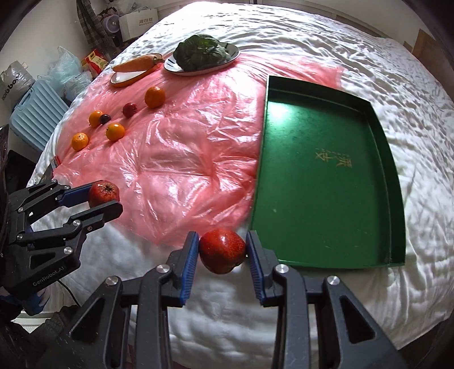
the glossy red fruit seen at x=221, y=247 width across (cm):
3
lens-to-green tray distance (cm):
19
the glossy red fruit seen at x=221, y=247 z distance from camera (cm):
11
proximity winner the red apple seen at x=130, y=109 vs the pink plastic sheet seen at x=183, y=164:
pink plastic sheet
